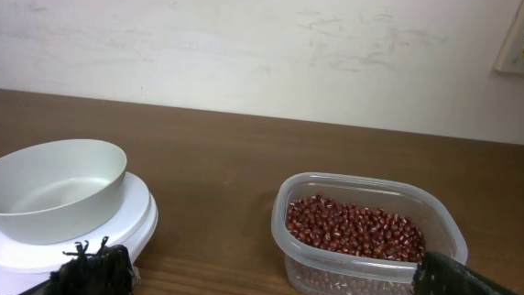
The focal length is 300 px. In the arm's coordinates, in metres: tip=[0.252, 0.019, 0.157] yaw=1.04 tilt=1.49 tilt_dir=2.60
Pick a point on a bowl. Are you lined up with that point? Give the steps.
Bowl: at (55, 181)
Where the gripper would land if lowered vertically: below the picture
Error right in the picture: about -0.229 m
Error up in the picture: about 0.190 m
Picture right, in the arm's axes = (cos(yaw), sin(yaw)) = (cos(1.04), sin(1.04)) = (0.506, 0.862)
Picture up, in the arm's axes = (-sin(yaw), cos(yaw)) = (-0.862, 0.506)
Move = error right * picture right + error up * picture up = -0.229 * (0.506, 0.862) + 0.190 * (-0.862, 0.506) = (-0.280, -0.101) m
Goal = tip + move = (0.252, 0.019) + (-0.280, -0.101) = (-0.028, -0.082) m
Distance to move = sqrt((-0.280)^2 + (-0.101)^2) = 0.298 m
Lined up (within 0.02 m)? 0.298 >= 0.02, so no
